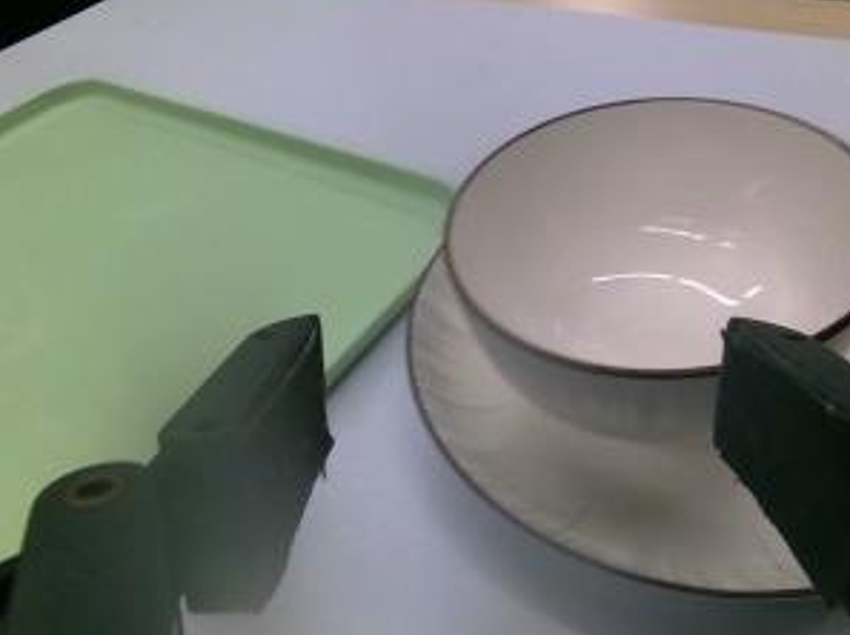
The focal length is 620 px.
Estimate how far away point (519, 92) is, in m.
0.370
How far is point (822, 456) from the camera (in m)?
0.073
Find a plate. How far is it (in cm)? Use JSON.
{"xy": [642, 504], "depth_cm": 17.9}
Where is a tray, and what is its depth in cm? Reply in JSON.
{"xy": [127, 224], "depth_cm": 33.3}
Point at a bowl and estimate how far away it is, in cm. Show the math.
Position in the image: (682, 181)
Opposite edges: (495, 358), (825, 131)
Span in the image = sqrt((825 - 495)**2 + (358 - 131)**2) = 401 px
Actual span ~ 11.5 cm
Depth = focal length * actual span / span in the image = 620 * 11.5 / 401 = 17.8 cm
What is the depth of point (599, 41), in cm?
39.9
